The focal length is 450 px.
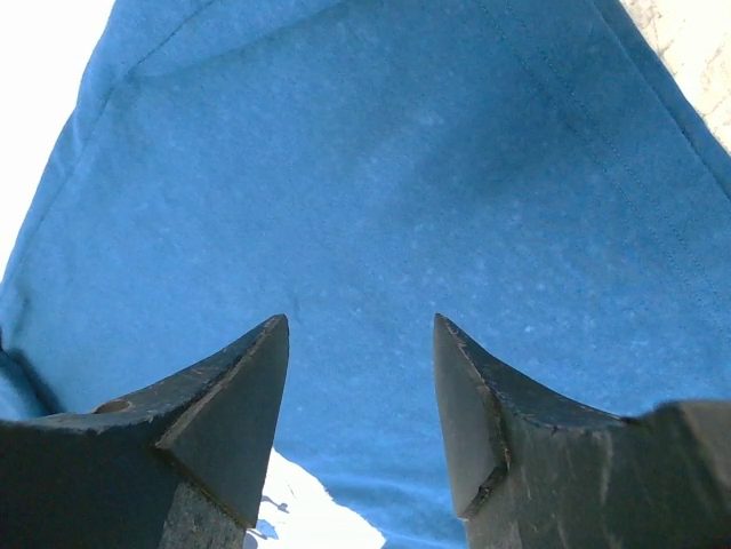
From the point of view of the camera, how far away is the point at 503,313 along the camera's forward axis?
203mm

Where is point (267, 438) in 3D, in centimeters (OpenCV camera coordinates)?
(-2.9, 4.5, 12.2)

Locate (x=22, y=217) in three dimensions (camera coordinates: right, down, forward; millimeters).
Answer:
(-198, -30, 250)

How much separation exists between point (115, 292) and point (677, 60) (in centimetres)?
28.4

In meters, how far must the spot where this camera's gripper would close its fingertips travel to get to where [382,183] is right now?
0.068

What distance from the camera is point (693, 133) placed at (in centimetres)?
15.3

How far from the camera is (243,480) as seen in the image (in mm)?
101

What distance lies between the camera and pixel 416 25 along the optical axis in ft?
0.516

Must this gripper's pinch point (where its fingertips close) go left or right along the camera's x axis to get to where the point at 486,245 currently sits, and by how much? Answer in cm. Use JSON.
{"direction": "right", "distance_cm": 5.2}

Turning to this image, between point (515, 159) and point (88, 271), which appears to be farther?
point (88, 271)

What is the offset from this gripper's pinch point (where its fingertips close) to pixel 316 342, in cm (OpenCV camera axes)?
(-2.5, 1.9, 8.8)

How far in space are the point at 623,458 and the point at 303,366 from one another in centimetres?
22.0

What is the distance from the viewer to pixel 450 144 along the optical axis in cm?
17.4

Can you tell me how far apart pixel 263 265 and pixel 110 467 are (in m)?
0.175

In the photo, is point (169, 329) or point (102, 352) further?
point (102, 352)

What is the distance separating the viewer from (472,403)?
8.7cm

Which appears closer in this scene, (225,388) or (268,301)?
(225,388)

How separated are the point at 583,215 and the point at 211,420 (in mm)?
153

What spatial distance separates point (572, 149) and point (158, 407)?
15.6cm

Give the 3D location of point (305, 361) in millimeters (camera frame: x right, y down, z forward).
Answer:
(-38, 49, 247)

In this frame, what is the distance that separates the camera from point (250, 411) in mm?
105

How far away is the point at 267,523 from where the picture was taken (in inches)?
13.06

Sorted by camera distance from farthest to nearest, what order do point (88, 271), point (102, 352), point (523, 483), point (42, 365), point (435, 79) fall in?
1. point (42, 365)
2. point (102, 352)
3. point (88, 271)
4. point (435, 79)
5. point (523, 483)

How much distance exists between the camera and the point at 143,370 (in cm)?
28.4

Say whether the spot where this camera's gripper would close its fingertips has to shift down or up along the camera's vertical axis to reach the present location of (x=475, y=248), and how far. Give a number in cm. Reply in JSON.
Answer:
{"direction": "up", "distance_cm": 2.8}

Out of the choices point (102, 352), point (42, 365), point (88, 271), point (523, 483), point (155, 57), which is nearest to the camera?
point (523, 483)

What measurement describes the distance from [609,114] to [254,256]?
16.3cm
